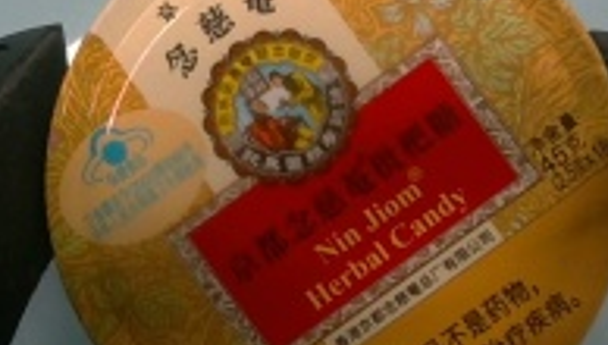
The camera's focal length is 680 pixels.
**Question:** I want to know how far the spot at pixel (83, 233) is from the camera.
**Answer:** It's 0.074 m away.

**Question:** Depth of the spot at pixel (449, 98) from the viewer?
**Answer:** The camera is 0.074 m from the spot at pixel (449, 98).

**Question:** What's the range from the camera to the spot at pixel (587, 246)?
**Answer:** 0.075 m.

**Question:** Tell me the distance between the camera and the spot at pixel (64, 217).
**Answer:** Around 0.074 m.

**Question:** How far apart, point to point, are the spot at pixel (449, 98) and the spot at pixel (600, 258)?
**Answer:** Close to 0.024 m.

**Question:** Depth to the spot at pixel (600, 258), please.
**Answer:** Depth: 0.076 m.

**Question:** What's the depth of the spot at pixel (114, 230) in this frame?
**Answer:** About 0.074 m from the camera.

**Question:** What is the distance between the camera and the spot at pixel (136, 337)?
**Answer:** Estimated at 0.075 m.

